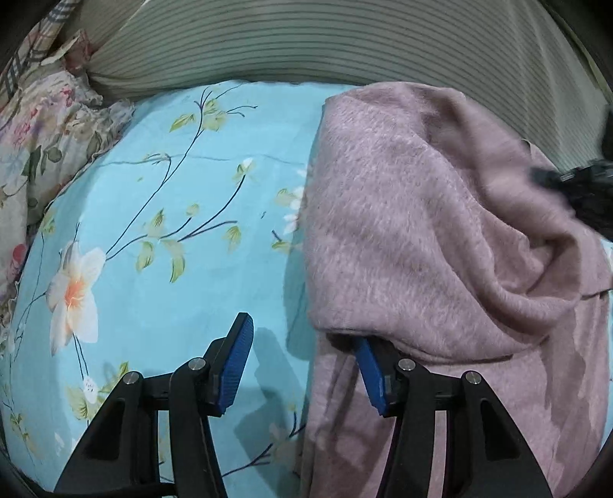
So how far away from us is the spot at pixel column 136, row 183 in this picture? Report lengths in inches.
Maybe 6.7 in.
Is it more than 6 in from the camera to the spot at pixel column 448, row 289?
no
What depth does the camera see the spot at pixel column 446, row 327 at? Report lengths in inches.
Around 3.7 in.
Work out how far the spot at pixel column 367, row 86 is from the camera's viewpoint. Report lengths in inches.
Depth: 6.9 in.
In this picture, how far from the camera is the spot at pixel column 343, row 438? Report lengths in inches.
Maybe 3.9 in.
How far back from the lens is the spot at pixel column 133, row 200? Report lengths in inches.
The depth is 6.4 in.
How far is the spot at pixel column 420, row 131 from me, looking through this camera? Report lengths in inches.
Depth: 6.8 in.
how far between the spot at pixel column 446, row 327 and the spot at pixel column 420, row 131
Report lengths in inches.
6.7 in
